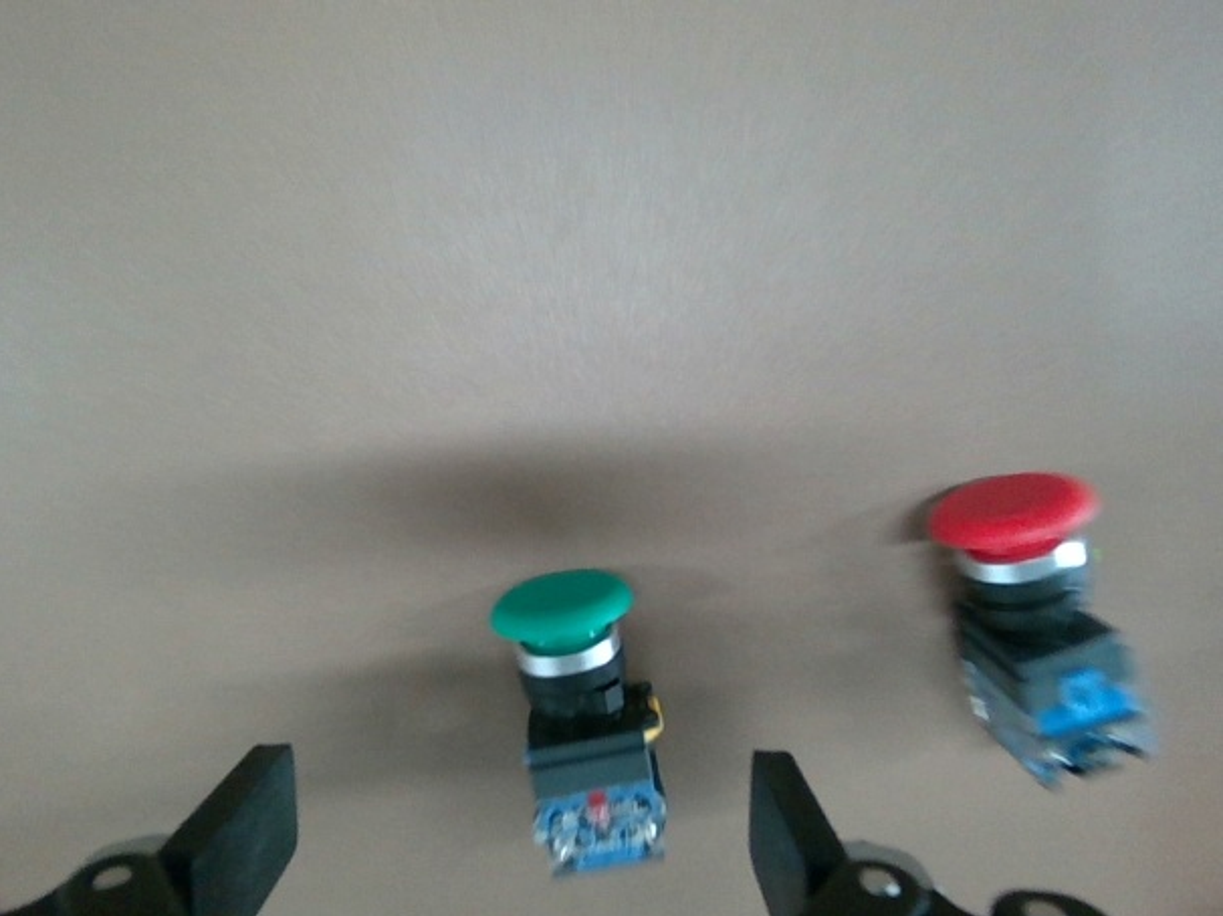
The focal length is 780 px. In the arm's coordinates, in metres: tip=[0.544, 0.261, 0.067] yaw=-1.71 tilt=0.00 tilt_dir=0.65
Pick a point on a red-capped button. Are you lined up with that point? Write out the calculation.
Red-capped button: pixel (1010, 515)
Where the gripper would land: (541, 687)
Error right in the image ≈ 0.123 m
Error up in the image ≈ 0.047 m
Image right, in the arm's axes = (cos(yaw), sin(yaw)) = (cos(-1.71), sin(-1.71)) = (-0.139, -0.990)
Image up, in the arm's axes = (-sin(yaw), cos(yaw)) = (0.990, -0.139)
Move = error right × image right + error up × image up = 0.123 × (-0.139, -0.990) + 0.047 × (0.990, -0.139) = (0.029, -0.128) m
Goal = tip + move = (0.544, 0.261) + (0.029, -0.128) = (0.573, 0.133) m
Length of the move = √(0.029² + (-0.128)²) = 0.131 m
Lined up (within 0.02 m)? 0.131 ≥ 0.02, so no
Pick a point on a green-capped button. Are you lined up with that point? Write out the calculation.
Green-capped button: pixel (558, 614)
Where the gripper would land: (541, 687)
Error right in the image ≈ 0.004 m
Error up in the image ≈ 0.021 m
Image right, in the arm's axes = (cos(yaw), sin(yaw)) = (cos(-1.71), sin(-1.71)) = (-0.139, -0.990)
Image up, in the arm's axes = (-sin(yaw), cos(yaw)) = (0.990, -0.139)
Move = error right × image right + error up × image up = 0.004 × (-0.139, -0.990) + 0.021 × (0.990, -0.139) = (0.020, -0.007) m
Goal = tip + move = (0.544, 0.261) + (0.020, -0.007) = (0.564, 0.254) m
Length of the move = √(0.020² + (-0.007)²) = 0.021 m
Lined up (within 0.02 m)? 0.021 ≥ 0.02, so no
